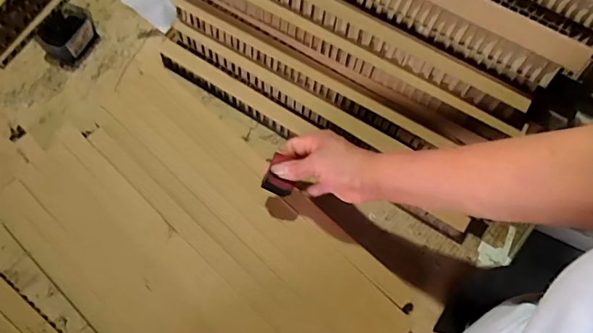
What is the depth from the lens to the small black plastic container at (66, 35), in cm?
67.4
